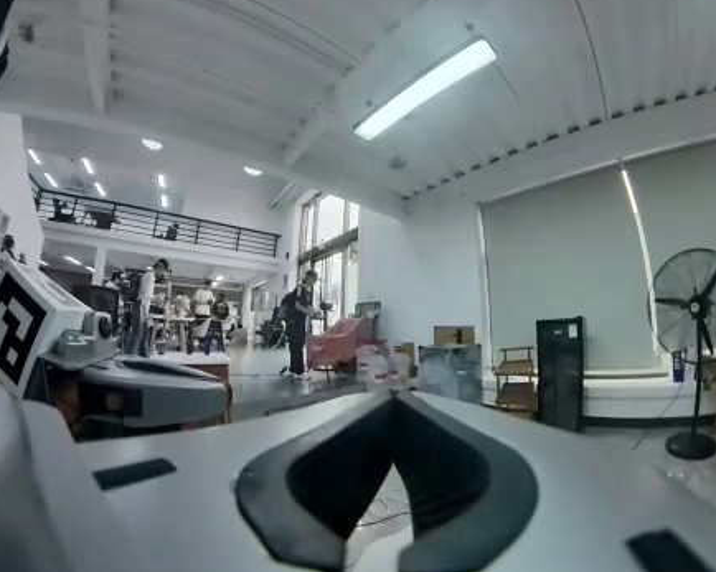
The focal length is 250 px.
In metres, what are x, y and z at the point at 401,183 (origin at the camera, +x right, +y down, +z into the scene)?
(0.587, -1.428, 3.258)

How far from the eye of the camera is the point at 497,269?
272.7cm

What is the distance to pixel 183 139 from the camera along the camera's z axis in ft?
6.508

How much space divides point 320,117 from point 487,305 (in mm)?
2701

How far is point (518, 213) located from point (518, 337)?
58.49 inches

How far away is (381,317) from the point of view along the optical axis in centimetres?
403.8

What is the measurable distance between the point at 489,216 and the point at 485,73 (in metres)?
1.816

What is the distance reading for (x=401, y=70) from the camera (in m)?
1.498

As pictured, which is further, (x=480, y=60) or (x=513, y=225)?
(x=513, y=225)

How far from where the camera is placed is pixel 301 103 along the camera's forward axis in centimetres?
190.6

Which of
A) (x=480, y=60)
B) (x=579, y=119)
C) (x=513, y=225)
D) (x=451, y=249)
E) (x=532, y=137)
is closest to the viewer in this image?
(x=480, y=60)

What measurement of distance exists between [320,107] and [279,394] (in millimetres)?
2958

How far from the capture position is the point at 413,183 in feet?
10.625

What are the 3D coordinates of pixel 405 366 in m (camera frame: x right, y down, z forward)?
(0.597, 1.062, 3.129)

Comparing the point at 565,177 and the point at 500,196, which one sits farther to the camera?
the point at 500,196

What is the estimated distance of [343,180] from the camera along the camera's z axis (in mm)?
3059

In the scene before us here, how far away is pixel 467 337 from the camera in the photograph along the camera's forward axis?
2.715 meters

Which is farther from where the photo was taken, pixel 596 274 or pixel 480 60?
pixel 596 274

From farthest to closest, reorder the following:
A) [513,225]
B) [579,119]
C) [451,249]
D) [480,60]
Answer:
[451,249], [513,225], [579,119], [480,60]

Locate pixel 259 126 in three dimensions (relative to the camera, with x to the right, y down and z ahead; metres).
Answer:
(-1.024, -1.579, 2.188)

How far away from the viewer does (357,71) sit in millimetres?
1486

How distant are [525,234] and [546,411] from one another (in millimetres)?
1919

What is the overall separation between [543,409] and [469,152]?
108.08 inches
